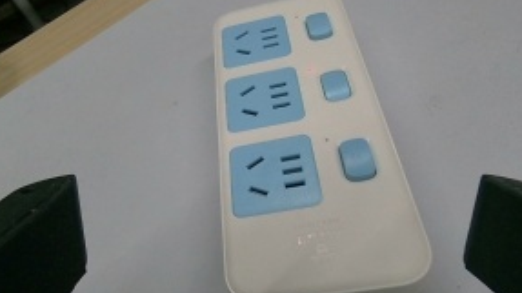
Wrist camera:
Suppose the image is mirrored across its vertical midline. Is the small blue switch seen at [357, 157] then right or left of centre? left
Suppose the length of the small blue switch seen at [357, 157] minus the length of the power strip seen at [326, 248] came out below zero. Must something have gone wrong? no
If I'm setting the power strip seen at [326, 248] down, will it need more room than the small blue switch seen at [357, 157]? yes
